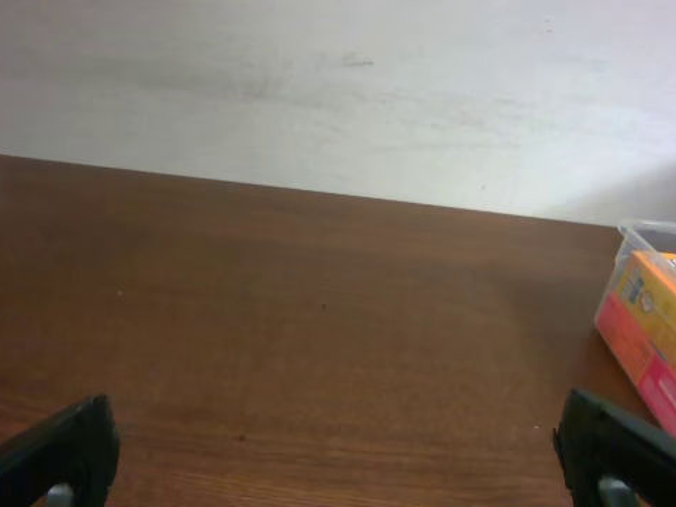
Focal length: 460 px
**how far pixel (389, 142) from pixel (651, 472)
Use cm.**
56.5 centimetres

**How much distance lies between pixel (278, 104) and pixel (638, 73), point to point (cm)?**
43.8 centimetres

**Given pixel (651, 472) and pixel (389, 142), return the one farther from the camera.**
Pixel (389, 142)

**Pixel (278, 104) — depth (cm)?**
59.3 centimetres

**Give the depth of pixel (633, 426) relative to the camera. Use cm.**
7.4 centimetres

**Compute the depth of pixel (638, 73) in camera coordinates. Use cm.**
53.2 centimetres

